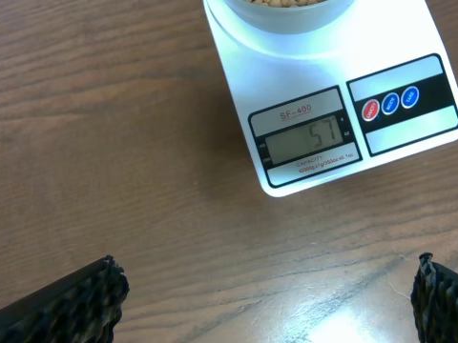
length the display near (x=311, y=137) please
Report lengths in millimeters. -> 51 millimeters
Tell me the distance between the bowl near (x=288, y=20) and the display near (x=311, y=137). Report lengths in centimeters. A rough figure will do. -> 8 centimeters
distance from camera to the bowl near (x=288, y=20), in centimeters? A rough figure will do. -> 17 centimeters
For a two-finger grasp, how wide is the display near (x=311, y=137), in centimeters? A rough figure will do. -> 2 centimeters
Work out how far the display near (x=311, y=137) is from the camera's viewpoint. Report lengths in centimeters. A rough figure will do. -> 22 centimeters
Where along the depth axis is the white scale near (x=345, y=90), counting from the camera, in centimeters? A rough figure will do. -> 22 centimeters
